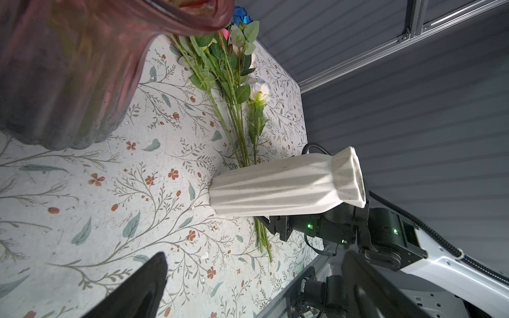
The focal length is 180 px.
(1) From the camera's view, which side of the gripper, right or left, is the same side the white vase is on?
[1] left
[2] right
Solution: [2]
(2) In a 180-degree rotated copy of this photo, is the gripper to the right of the white vase?
[1] yes
[2] no
Solution: [1]
(3) Suppose the leaf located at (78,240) gets flicked horizontally so it leaves the picture as soon as possible. Does it go left or right?
[1] right
[2] left
Solution: [2]
